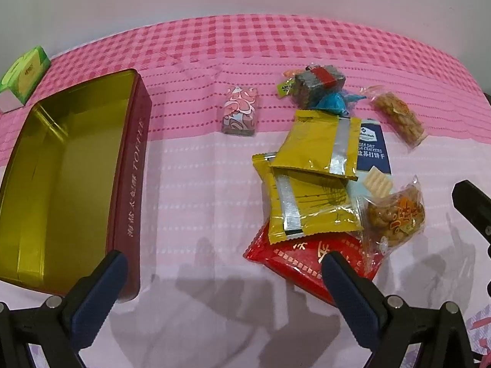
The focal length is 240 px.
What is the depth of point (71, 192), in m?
0.227
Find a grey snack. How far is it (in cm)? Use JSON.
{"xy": [308, 92], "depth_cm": 21.8}
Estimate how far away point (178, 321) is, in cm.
16.2
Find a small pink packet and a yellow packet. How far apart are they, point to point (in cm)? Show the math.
Small pink packet: at (240, 106), depth ≈ 21.8 cm
Yellow packet: at (320, 142), depth ≈ 18.3 cm
Offset in the image plane ≈ 7.7 cm
Depth offset = 21.8 − 18.3 = 3.5 cm
Distance = √(offset in the image plane² + depth offset²) = √(7.7² + 3.5²) = 8.5 cm
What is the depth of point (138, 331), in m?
0.159
